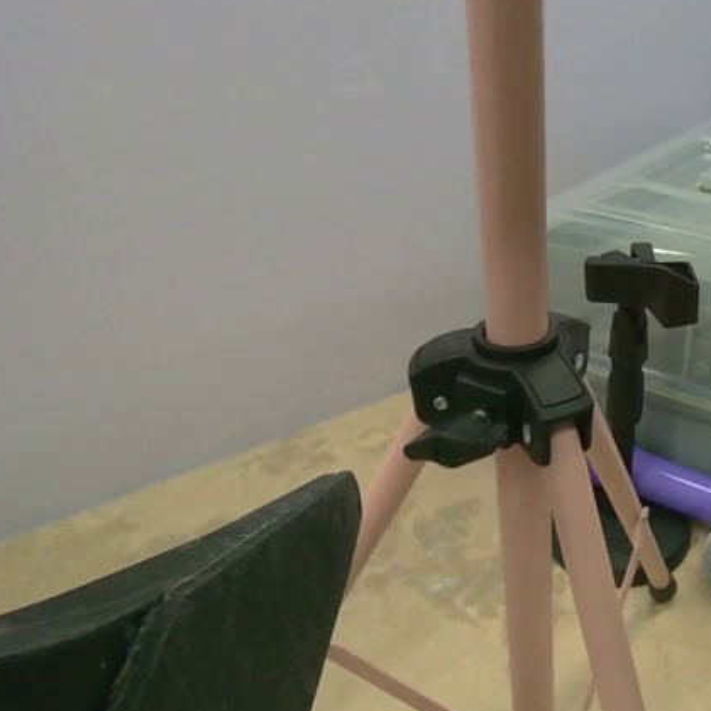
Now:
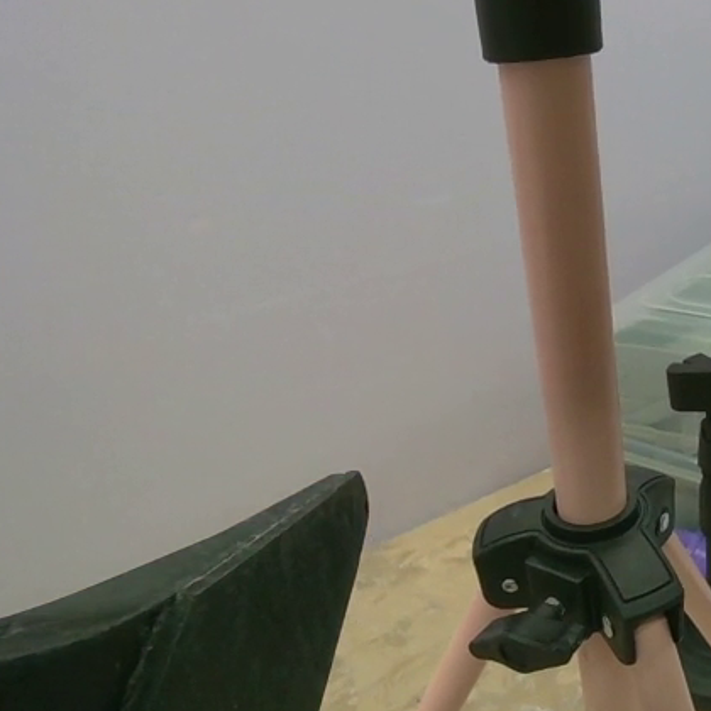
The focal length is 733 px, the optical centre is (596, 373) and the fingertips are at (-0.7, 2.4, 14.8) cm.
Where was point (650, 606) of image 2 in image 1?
[565, 412]
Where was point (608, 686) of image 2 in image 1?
[524, 494]
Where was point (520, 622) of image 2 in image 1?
[451, 424]
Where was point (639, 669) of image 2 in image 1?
[552, 470]
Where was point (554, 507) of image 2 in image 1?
[483, 332]
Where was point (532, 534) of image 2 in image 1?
[463, 355]
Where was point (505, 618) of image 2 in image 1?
[436, 425]
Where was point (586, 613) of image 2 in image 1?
[509, 423]
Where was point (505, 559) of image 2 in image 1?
[438, 377]
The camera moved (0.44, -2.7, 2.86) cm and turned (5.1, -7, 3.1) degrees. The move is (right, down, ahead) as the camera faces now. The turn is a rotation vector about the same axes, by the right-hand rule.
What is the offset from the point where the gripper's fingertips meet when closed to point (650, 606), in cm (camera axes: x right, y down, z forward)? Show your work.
In image 1: (565, 412)
Lens distortion: small
Corrected for the turn = (565, 412) rotated by (-5.1, 7, -3.1) degrees = (659, 477)
Disparity in y = 477 - 606 = -129 px
Pixels from centre = 477 - 373 = 104 px
Depth = (focal length * move down - pixels from centre * move ahead) / disparity = (733 * (-2.7) - 104 * 2.86) / (-129) = (-1979.1 - 297.44) / (-129) = -2276.54 / (-129) = 17.6 cm
Right of the camera = (x - centre x) * depth / focal length = (650 - 596) * 17.6 / 733 = 1.3 cm
Down from the camera = (y - centre y) * depth / focal length = (606 - 373) * 17.6 / 733 = 5.6 cm
Offset = (right, down, depth) - fingertips = (1.3, 5.6, 17.6) - (-0.7, 2.4, 14.8) = (2.0, 3.2, 2.8) cm
Would closing now pinch that exact spot? no
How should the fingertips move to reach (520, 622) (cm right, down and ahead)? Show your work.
In image 1: (451, 424)
Lens distortion: small
Corrected for the turn = (451, 424) rotated by (-5.1, 7, -3.1) degrees = (546, 494)
Disparity in y = 494 - 622 = -128 px
Pixels from centre = 494 - 373 = 121 px
Depth = (focal length * move down - pixels from centre * move ahead) / disparity = (733 * (-2.7) - 121 * 2.86) / (-128) = (-1979.1 - 346.06) / (-128) = -2325.16 / (-128) = 18.2 cm
Right of the camera = (x - centre x) * depth / focal length = (520 - 596) * 18.2 / 733 = -1.9 cm
Down from the camera = (y - centre y) * depth / focal length = (622 - 373) * 18.2 / 733 = 6.2 cm
Offset = (right, down, depth) - fingertips = (-1.9, 6.2, 18.2) - (-0.7, 2.4, 14.8) = (-1.2, 3.8, 3.4) cm
Would closing now pinch that exact spot? no
